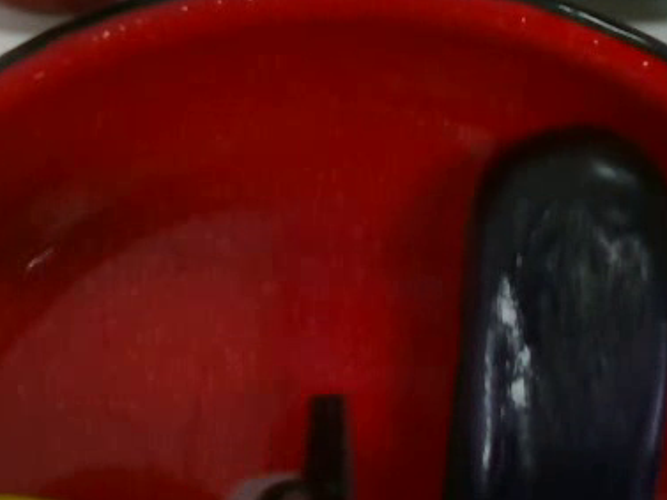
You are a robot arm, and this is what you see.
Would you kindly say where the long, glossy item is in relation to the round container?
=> The long, glossy item is inside the round container, towards the right side of the view.
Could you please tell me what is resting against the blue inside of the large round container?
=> The inside of the container is actually red, and a long, dark, rounded object is resting in it.
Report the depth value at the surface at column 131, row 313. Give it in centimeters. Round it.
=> 22 centimeters
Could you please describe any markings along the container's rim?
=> There are small pale specks scattered along the rim.
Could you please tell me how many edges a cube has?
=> A cube has twelve edges.
